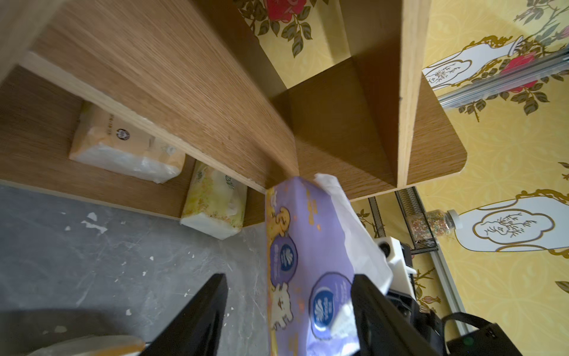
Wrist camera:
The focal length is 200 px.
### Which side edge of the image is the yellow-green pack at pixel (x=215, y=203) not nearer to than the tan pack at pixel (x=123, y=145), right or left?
Left.

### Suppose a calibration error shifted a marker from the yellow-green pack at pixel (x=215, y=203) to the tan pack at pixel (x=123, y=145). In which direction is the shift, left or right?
Left.

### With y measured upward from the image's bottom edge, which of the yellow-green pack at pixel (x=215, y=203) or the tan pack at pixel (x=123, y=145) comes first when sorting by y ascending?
The yellow-green pack.

